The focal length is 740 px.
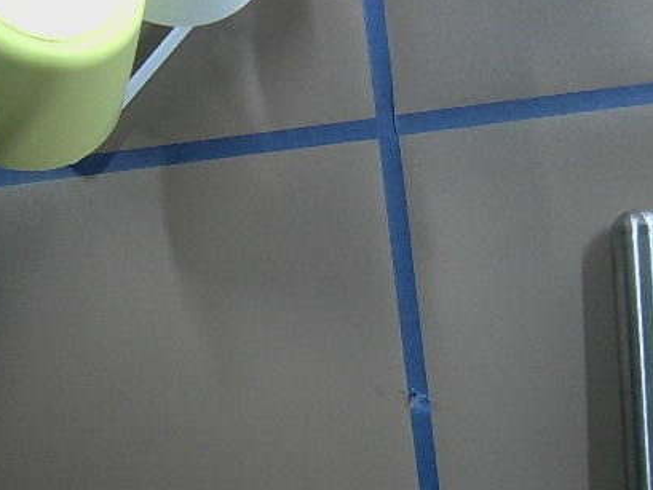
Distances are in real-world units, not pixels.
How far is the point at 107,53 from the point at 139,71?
0.14 m

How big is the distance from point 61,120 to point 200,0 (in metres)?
0.07

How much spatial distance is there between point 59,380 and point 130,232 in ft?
0.27

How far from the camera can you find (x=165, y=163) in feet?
1.19

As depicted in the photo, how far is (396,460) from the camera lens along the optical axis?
0.36 metres

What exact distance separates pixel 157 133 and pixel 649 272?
24.0cm

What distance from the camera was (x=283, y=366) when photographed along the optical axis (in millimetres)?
360

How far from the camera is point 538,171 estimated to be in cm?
36.1

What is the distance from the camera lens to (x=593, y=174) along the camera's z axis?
36.1 cm

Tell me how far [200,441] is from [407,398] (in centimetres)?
10.5

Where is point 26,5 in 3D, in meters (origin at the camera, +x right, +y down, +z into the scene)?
(-0.081, -0.065, 0.204)

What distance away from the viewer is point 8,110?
0.23m

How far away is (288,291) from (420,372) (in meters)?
0.08

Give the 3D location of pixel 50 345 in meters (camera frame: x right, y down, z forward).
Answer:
(-0.136, 0.049, 0.361)

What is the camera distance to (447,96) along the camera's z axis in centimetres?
36.2

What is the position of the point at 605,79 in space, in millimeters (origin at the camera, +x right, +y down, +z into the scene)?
(132, -78, 362)

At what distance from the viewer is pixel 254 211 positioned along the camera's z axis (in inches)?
14.23

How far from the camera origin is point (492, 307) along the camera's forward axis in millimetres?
360
